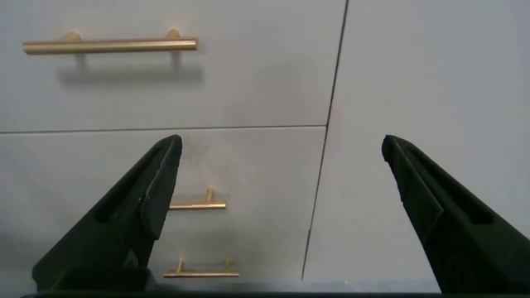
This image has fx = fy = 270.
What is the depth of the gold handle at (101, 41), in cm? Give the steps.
Physical size ≈ 14.7 cm
Edge pixels: (23, 44), (197, 39)
Apparent size = √((197 − 23)² + (44 − 39)²) = 174 px
Depth = focal length × physical size ÷ apparent size = 270 × 14.7 ÷ 174 = 22.8 cm
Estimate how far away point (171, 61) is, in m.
0.278
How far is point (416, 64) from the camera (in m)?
0.294
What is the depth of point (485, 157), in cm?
38.9
